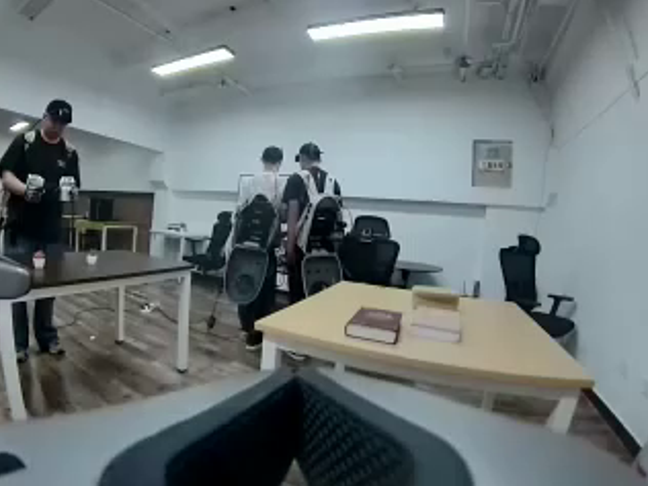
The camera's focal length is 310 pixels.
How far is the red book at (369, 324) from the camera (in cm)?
94.8
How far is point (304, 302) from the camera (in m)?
1.30
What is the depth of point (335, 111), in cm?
401.7
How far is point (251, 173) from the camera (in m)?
4.52
